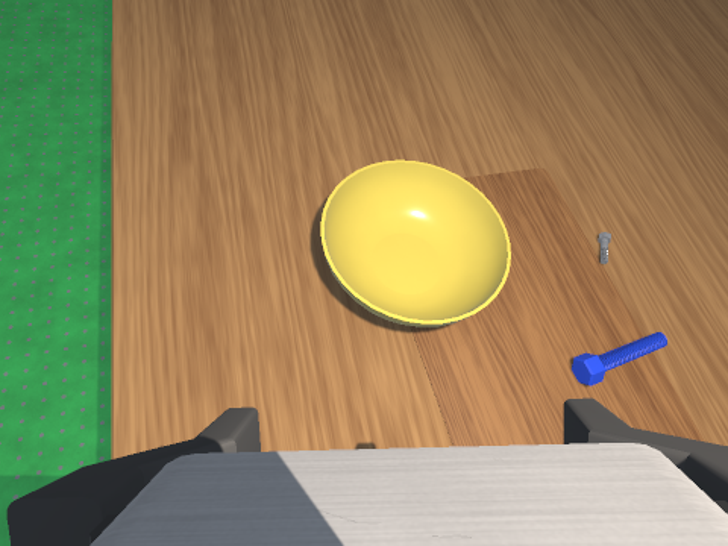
The bowl at column 414, row 243 sits 48.1 cm from the camera.
The bowl at column 414, row 243 and the bolt at column 596, row 364 sit about 20.4 cm from each other.
The bolt at column 596, row 364 lies at roughly 41.8 cm from the camera.
The spot at pixel column 284, row 407 and the spot at pixel column 47, row 439 differ in depth, and the closer of them is the spot at pixel column 284, row 407.
distance from the spot at pixel column 226, row 252 to the spot at pixel column 284, row 407 is roughly 15.4 cm
